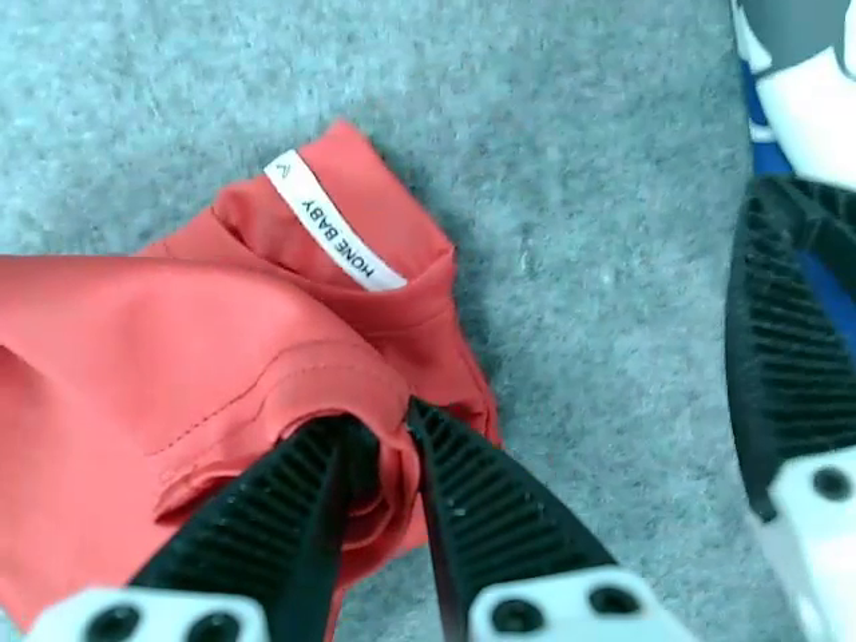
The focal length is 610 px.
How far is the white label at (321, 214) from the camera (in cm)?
17.4
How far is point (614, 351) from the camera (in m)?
0.21
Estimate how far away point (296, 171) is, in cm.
17.4
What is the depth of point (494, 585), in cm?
7.9
